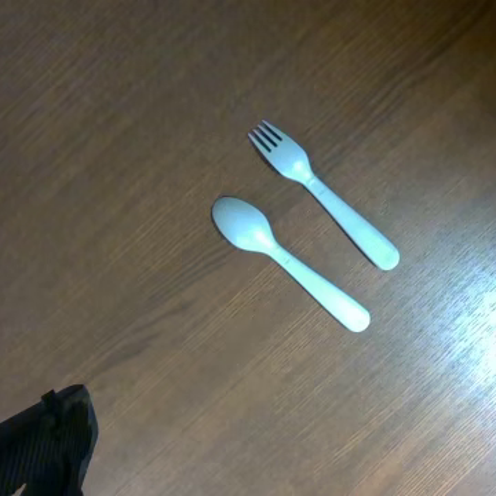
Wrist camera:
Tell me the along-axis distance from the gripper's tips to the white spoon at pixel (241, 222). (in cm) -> 25.6
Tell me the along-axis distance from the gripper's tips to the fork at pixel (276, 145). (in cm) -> 28.2
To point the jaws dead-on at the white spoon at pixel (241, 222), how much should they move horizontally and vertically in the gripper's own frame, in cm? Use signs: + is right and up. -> (-5.6, -5.8)
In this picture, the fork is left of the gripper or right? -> left
